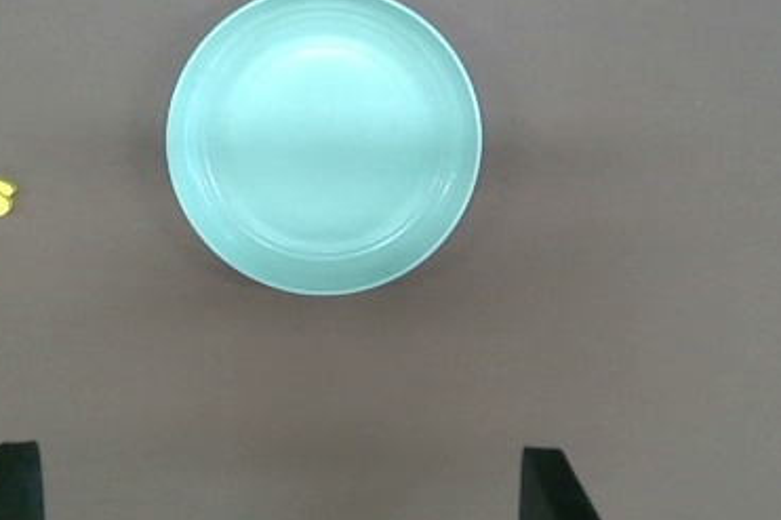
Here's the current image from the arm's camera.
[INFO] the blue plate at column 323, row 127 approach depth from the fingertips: 14.9 inches.
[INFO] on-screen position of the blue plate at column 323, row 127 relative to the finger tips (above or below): Above.
